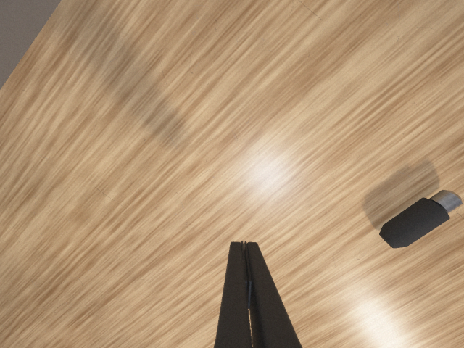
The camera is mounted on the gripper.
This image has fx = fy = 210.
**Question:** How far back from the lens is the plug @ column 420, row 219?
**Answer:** 13.9 cm, roughly.

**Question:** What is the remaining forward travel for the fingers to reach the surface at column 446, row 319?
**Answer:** Something like 2.9 cm.

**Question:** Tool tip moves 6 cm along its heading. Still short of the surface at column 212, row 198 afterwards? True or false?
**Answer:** false

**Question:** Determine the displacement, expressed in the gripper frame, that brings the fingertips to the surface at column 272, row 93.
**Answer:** Travel 2.1 cm to the right, 9.3 cm up and 4.4 cm forward.

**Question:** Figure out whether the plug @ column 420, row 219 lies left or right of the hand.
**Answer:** Right for the plug @ column 420, row 219.

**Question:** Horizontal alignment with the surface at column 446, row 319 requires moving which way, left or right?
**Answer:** Right, no doubt.

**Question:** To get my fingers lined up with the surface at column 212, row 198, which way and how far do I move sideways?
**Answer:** 2.2 cm to the left.

